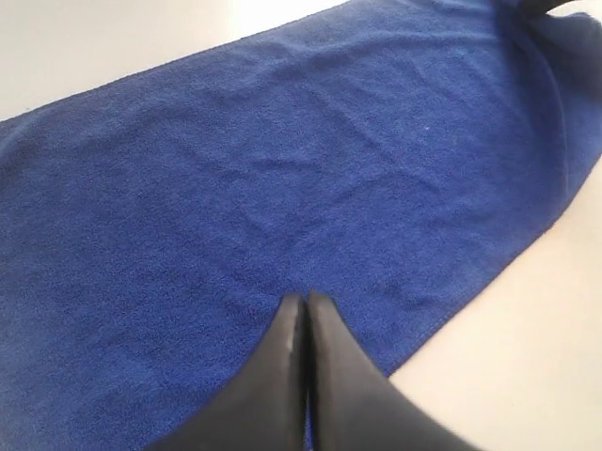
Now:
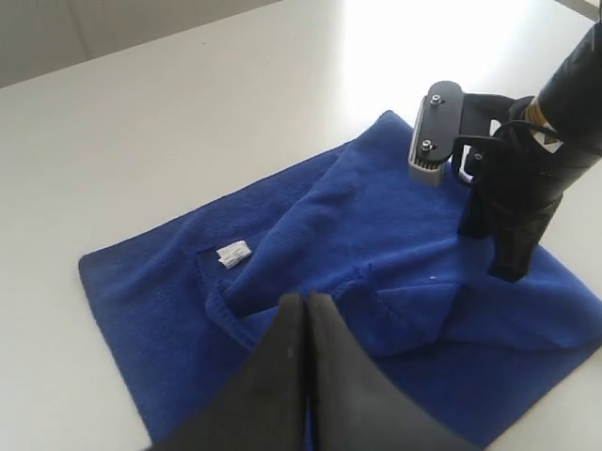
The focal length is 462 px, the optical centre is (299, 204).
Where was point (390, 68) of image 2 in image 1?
out of view
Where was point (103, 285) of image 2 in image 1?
out of view
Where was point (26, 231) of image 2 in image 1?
out of view
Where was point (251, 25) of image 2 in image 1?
out of view
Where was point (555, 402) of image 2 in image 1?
[474, 325]
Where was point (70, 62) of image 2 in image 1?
out of view
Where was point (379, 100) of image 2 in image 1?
out of view
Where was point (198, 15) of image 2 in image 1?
out of view
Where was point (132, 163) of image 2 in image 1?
out of view
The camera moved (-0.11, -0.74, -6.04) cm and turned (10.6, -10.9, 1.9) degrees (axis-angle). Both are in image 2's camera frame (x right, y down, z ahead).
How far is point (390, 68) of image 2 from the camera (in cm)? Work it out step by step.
Match in image 1: out of view, so can't triangulate
Estimated depth ≈ 61.2 cm
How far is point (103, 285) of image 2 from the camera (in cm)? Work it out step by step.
Match in image 1: out of view, so can't triangulate
Estimated depth ≈ 38.4 cm
